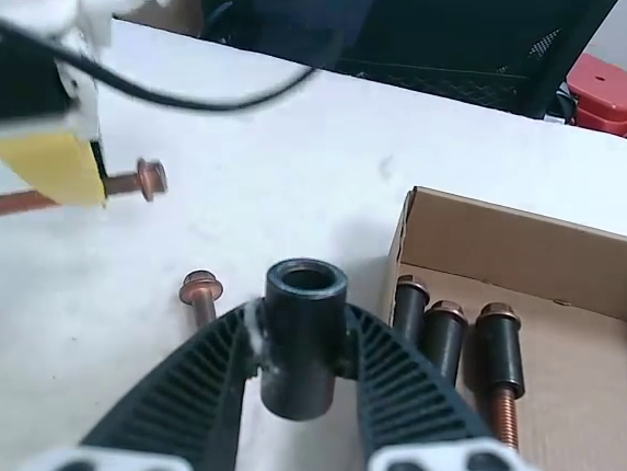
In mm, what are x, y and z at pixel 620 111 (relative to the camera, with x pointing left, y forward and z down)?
(-645, 1034, -261)

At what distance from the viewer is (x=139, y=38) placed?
41.5cm

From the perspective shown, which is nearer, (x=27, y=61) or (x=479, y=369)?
(x=27, y=61)

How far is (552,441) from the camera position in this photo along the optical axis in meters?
0.203

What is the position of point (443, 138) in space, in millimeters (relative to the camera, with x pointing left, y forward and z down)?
(-95, 361, -71)

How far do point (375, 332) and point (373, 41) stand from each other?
0.479 meters

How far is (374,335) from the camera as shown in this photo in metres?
0.114

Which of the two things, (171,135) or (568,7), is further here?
(568,7)

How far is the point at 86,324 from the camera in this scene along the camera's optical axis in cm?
21.0

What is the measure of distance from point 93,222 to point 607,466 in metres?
0.257

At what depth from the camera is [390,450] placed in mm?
78

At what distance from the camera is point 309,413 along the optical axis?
0.125m

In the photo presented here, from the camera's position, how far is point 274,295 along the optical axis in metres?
0.115

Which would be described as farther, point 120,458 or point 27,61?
point 27,61

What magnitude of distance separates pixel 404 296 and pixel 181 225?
0.396 feet

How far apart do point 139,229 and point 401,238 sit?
0.131m

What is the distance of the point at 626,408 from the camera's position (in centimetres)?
21.9

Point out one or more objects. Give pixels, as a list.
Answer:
- black sleeve (305, 283)
